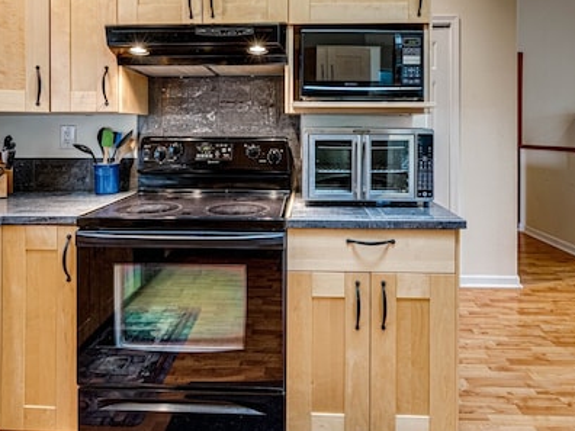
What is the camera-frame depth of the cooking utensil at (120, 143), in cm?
240.4
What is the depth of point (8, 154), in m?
2.332
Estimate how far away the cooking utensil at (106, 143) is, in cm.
237.7
